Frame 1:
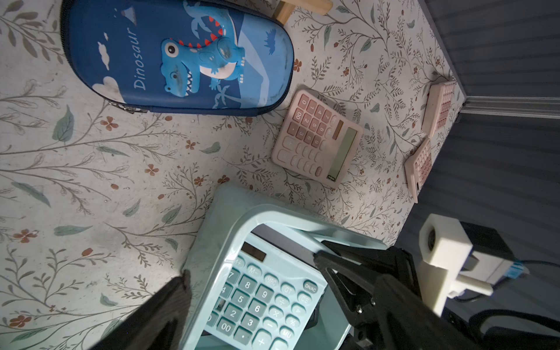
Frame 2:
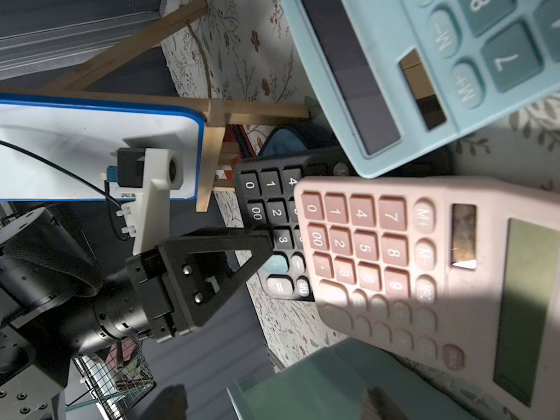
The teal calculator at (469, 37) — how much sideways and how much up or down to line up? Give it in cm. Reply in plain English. The offset is 7.2 centimetres to the right and 9.6 centimetres up.
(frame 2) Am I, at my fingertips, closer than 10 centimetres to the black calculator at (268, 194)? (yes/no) No.
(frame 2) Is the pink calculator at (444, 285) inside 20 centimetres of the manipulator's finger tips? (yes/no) Yes.
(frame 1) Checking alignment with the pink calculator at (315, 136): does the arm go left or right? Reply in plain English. I'd say right.
